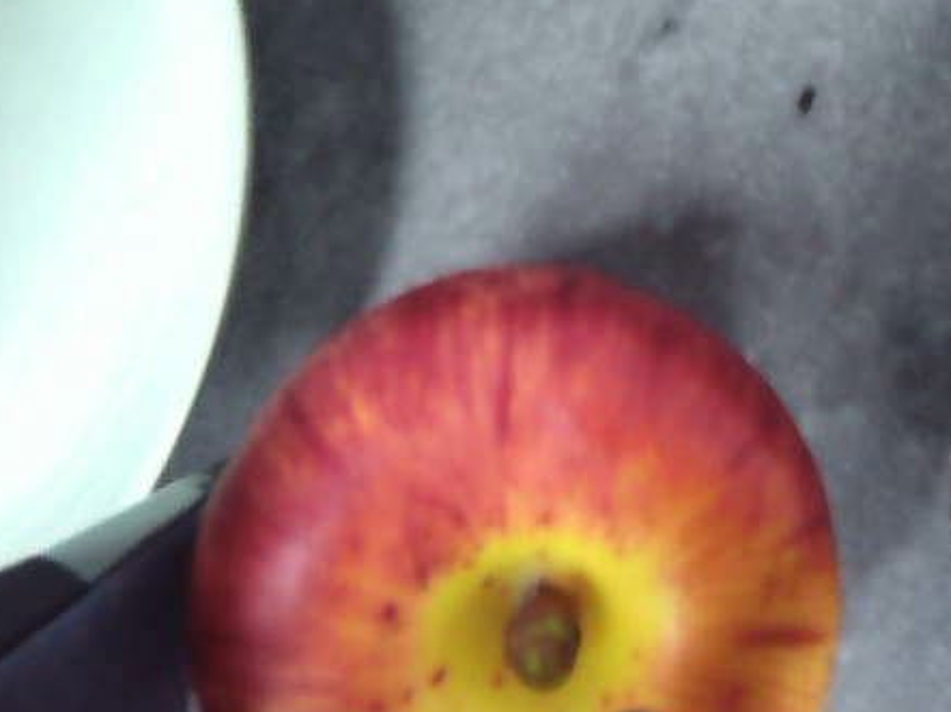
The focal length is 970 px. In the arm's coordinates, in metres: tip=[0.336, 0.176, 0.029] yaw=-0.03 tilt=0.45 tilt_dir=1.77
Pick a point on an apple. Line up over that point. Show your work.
Apple: pixel (521, 523)
Going straight down, the gripper lands at: (620, 470)
Error right in the image ~ -0.004 m
Error up in the image ~ 0.000 m
Image right, in the arm's axes = (cos(yaw), sin(yaw)) = (cos(-0.03), sin(-0.03)) = (1.000, -0.030)
Image up, in the arm's axes = (-sin(yaw), cos(yaw)) = (0.030, 1.000)
Move = error right * image right + error up * image up = -0.004 * (1.000, -0.030) + 0.000 * (0.030, 1.000) = (-0.004, 0.000) m
New position = tip + move = (0.336, 0.176) + (-0.004, 0.000) = (0.332, 0.176) m
Length of the move = sqrt((-0.004)**2 + 0.000**2) = 0.004 m
Lined up to begin with (within 0.02 m)? 0.004 < 0.02, so yes
